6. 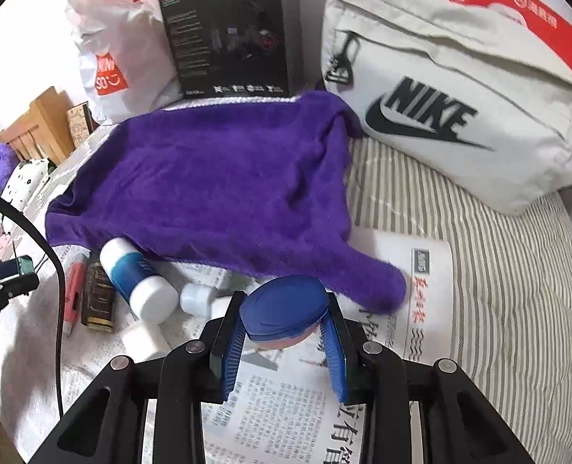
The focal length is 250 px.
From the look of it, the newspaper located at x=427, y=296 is 15.9 centimetres from the camera.
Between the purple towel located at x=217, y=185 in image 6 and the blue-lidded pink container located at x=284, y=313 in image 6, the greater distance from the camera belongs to the purple towel.
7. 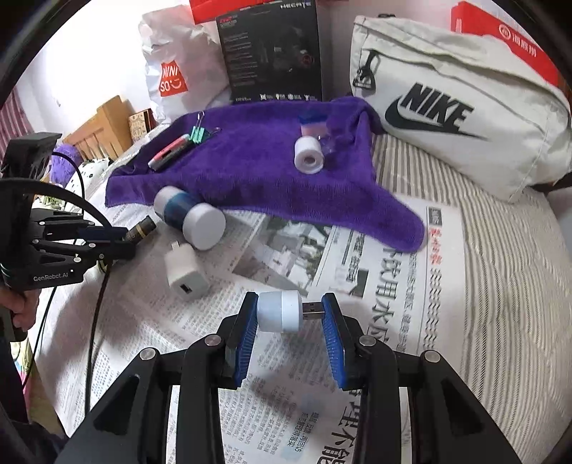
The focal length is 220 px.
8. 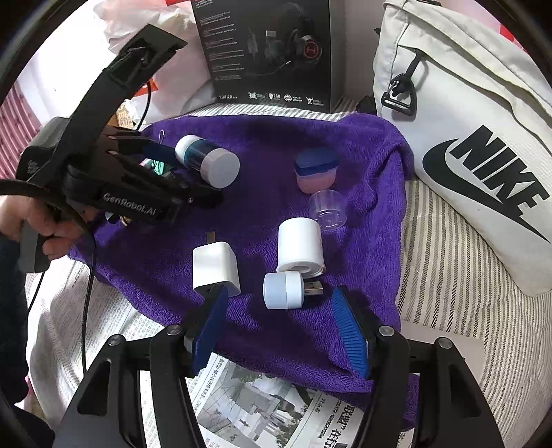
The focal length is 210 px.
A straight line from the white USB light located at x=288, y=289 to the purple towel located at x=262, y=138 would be 16.9 centimetres long.
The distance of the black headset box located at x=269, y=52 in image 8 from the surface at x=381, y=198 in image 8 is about 25.1 centimetres.
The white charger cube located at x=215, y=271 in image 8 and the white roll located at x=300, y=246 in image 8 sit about 5.2 centimetres from each other.
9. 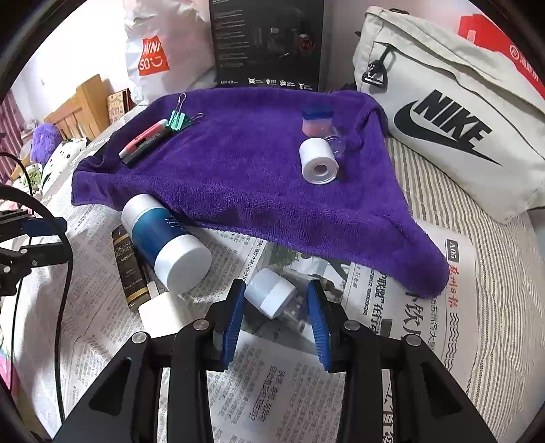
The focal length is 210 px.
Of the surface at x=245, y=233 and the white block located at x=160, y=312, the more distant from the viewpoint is the surface at x=245, y=233.
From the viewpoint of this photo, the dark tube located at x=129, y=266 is 12.4 centimetres away.
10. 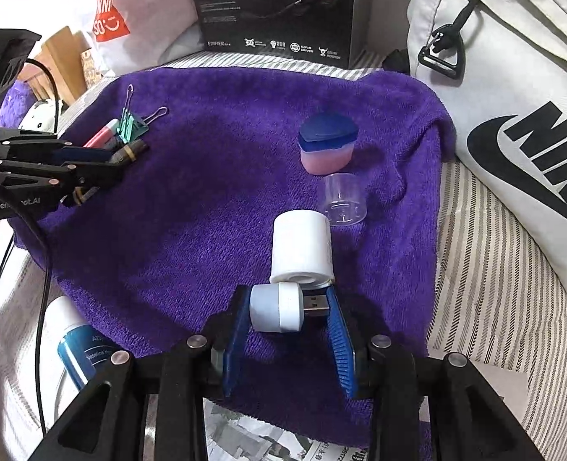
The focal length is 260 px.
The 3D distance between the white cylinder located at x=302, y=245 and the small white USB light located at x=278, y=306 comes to 2.8 centimetres.
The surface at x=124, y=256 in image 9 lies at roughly 12.8 centimetres from the camera.
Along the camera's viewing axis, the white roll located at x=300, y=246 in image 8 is 12.2 centimetres out.
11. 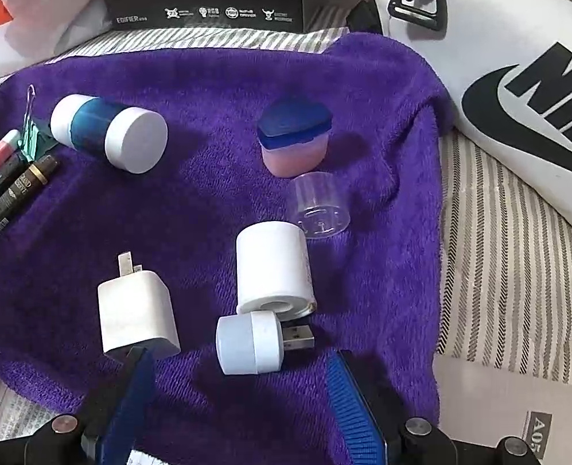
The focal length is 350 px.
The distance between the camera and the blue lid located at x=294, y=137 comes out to 15.9 centimetres.
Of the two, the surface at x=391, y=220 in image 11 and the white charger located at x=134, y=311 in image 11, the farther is the surface at x=391, y=220 in image 11.
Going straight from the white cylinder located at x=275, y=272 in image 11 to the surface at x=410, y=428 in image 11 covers 7.1 centimetres.
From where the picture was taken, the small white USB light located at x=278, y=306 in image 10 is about 10.5 centimetres away.
